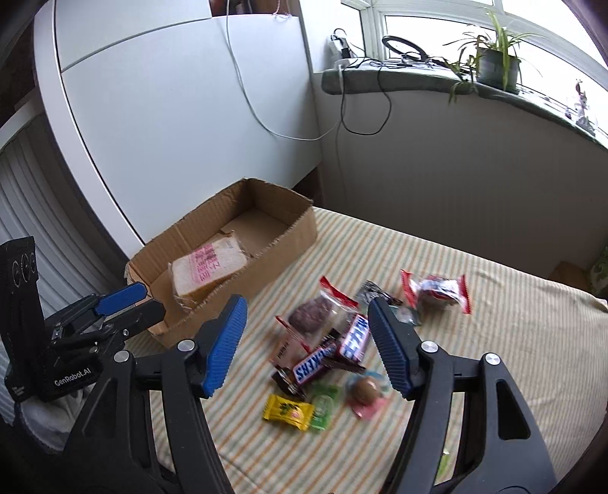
**Question:** what is distance of the windowsill at (418, 82) to the camera
Round it.
**Answer:** 44 centimetres

**Question:** how far the red-ended pack at (437, 289) from the striped cloth at (475, 342)
Round it.
**Answer:** 8 centimetres

**Question:** Tell me which of the cookie pack at (315, 314) and the box at (293, 232) sits nearer to the lens.
**Answer:** the cookie pack

**Question:** How far away from the viewer does the red-ended pack at (437, 289) sit? Round it.
**Answer:** 22 centimetres

**Question:** For the log: distance between the cookie pack at (315, 314) and the spot at pixel (437, 325)? Round it.
**Answer:** 14 centimetres

**Question:** Could you estimate how far the striped cloth at (475, 342) is from the camera? Round it.
**Answer:** 19 centimetres

**Question:** Tell which is farther away: the yellow candy at (289, 412) or the spot at pixel (436, 179).
**Answer:** the spot at pixel (436, 179)

